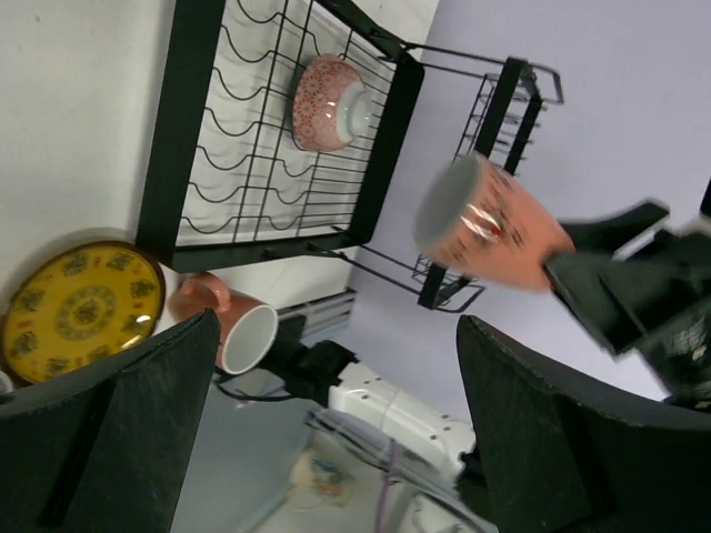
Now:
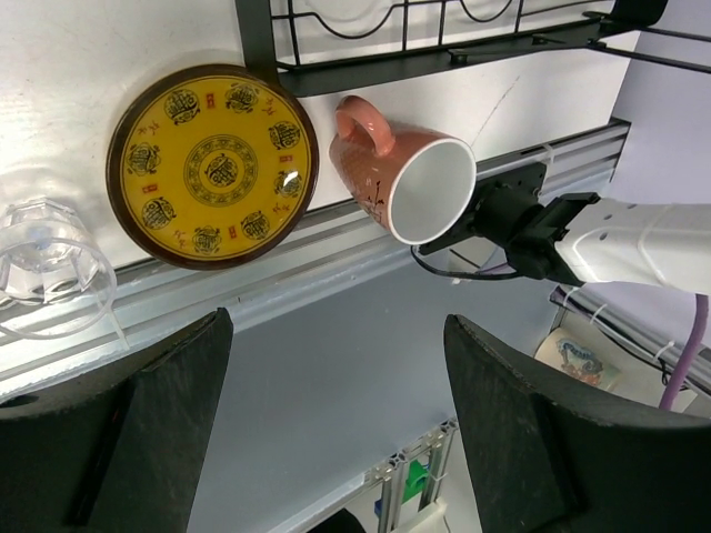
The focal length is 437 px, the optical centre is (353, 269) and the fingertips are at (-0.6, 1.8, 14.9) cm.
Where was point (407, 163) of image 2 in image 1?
[239, 320]
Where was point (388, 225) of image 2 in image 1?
[221, 360]
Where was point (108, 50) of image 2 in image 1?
[34, 222]
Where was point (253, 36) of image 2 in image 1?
[154, 227]
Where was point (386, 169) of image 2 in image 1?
[224, 322]
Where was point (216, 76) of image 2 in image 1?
[108, 246]
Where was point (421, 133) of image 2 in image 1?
[247, 299]
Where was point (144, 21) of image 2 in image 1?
[69, 207]
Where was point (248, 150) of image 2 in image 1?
[111, 298]
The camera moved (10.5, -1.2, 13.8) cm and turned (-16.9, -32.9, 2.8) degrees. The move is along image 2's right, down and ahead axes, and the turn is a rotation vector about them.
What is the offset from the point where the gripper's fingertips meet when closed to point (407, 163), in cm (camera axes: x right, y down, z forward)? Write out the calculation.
Match in image 1: (239, 320)
Lens distortion: small
Without the rotation = (239, 320) rotated by (16.9, 32.9, -2.8) degrees = (499, 185)
Disparity in x = 499 - 407 = 92 px
Pixels from centre = 499 - 353 = 146 px
Depth = (focal length × move right - pixels from centre × move ahead) / disparity = (437 × 10.5 - 146 × 13.8) / 92 = (4588.5 - 2014.8) / 92 = 2573.7 / 92 = 28.0 cm
Right of the camera = (x - centre x) × depth / focal length = (407 - 353) × 28.0 / 437 = 3.5 cm
Down from the camera = (y - centre y) × depth / focal length = (163 - 269) × 28.0 / 437 = -6.8 cm
From the fingertips = (right, down, depth) - fingertips = (3.5, -6.8, 28.0) - (-0.6, 1.8, 14.9) = (4.1, -8.6, 13.1) cm
If I closed now, would that point be between the fingertips? no
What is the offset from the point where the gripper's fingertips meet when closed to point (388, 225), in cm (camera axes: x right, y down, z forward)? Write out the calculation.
Match in image 1: (221, 360)
Lens distortion: small
Without the rotation = (221, 360) rotated by (16.9, 32.9, -2.8) degrees = (482, 226)
Disparity in x = 482 - 388 = 94 px
Pixels from centre = 482 - 353 = 129 px
Depth = (focal length × move right - pixels from centre × move ahead) / disparity = (437 × 10.5 - 129 × 13.8) / 94 = (4588.5 - 1780.2) / 94 = 2808.3 / 94 = 29.9 cm
Right of the camera = (x - centre x) × depth / focal length = (388 - 353) × 29.9 / 437 = 2.4 cm
Down from the camera = (y - centre y) × depth / focal length = (225 - 269) × 29.9 / 437 = -3.0 cm
From the fingertips = (right, down, depth) - fingertips = (2.4, -3.0, 29.9) - (-0.6, 1.8, 14.9) = (3.0, -4.8, 15.0) cm
If I closed now, would that point be between the fingertips? no
